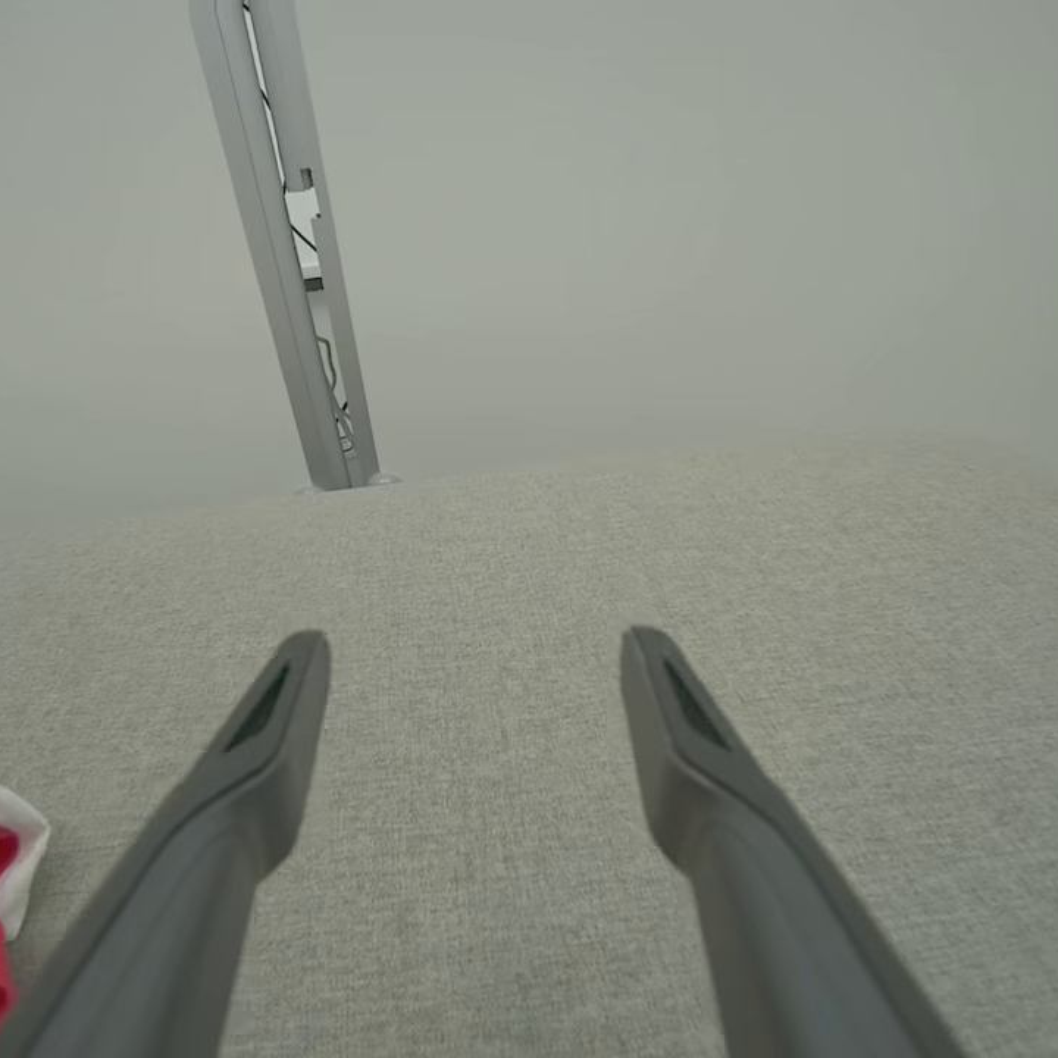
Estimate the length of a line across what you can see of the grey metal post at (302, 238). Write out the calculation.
Real size ≈ 7.2 cm
Edges: (248, 250), (336, 232)
Apparent size = √((336 - 248)² + (250 - 232)²) = 90 px
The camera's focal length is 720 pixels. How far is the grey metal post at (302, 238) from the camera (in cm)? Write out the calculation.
Depth = focal length · real size / apparent size = 720 · 7.2 / 90 = 57.6 cm
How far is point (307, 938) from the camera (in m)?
0.169
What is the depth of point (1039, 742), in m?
0.198
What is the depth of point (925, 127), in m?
0.555
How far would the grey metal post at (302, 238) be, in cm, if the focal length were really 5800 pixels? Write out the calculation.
Depth = focal length · real size / apparent size = 5800 · 7.2 / 90 = 464.0 cm
